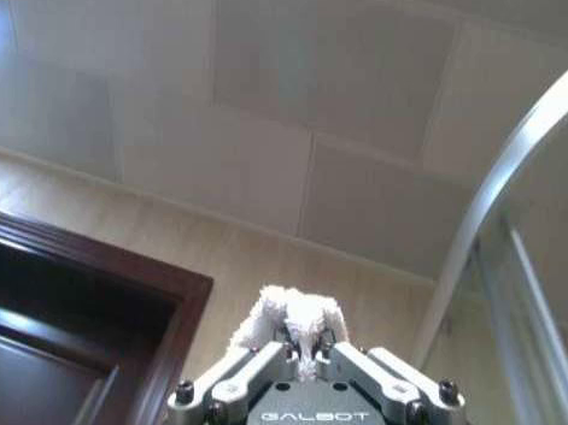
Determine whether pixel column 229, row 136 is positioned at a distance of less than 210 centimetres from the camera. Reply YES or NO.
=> YES
